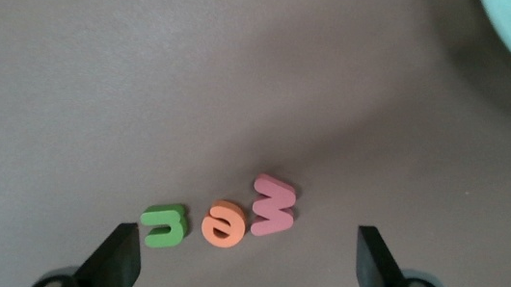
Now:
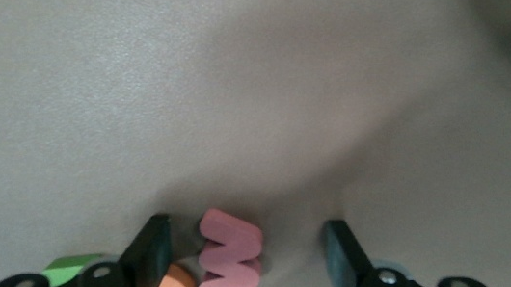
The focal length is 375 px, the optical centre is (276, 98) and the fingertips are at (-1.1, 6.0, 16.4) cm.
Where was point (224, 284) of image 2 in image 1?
[268, 224]
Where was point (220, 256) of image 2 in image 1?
[267, 205]
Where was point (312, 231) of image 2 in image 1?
[331, 189]
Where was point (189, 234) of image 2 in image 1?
[245, 189]
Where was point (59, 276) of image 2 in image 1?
[154, 217]
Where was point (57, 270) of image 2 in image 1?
[153, 213]
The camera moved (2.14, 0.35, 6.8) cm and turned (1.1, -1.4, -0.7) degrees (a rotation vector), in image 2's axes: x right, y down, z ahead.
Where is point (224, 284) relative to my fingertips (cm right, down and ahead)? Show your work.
Same point in image 1: (268, 224)
Lens distortion: small
Corrected for the turn = (268, 224) rotated by (-1.1, 1.4, 0.7) degrees = (276, 232)
Shift in x = 276 - 224 = 52 px
Pixels from centre = 276 - 276 = 0 px
Depth = (focal length * move right - pixels from centre * move ahead) / shift = (375 * 2.14 - 0 * 6.8) / 52 = (802.5 - 0) / 52 = 802.5 / 52 = 15.4 cm
Right of the camera = (x - centre x) * depth / focal length = (224 - 276) * 15.4 / 375 = -2.1 cm
Down from the camera = (y - centre y) * depth / focal length = (284 - 98) * 15.4 / 375 = 7.6 cm
Offset = (right, down, depth) - fingertips = (-2.1, 7.6, 15.4) - (-1.1, 6.0, 16.4) = (-1.0, 1.6, -1.0) cm
Would closing now pinch that exact spot? maybe
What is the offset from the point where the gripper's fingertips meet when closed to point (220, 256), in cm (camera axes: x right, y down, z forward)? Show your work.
Same point in image 1: (267, 205)
Lens distortion: small
Corrected for the turn = (267, 205) rotated by (-1.1, 1.4, 0.7) degrees = (275, 213)
Shift in x = 275 - 220 = 55 px
Pixels from centre = 275 - 276 = -1 px
Depth = (focal length * move right - pixels from centre * move ahead) / shift = (375 * 2.14 - (-1) * 6.8) / 55 = (802.5 - (-6.8)) / 55 = 809.3 / 55 = 14.7 cm
Right of the camera = (x - centre x) * depth / focal length = (220 - 276) * 14.7 / 375 = -2.2 cm
Down from the camera = (y - centre y) * depth / focal length = (256 - 98) * 14.7 / 375 = 6.2 cm
Offset = (right, down, depth) - fingertips = (-2.2, 6.2, 14.7) - (-1.1, 6.0, 16.4) = (-1.1, 0.2, -1.7) cm
Would closing now pinch that exact spot? yes
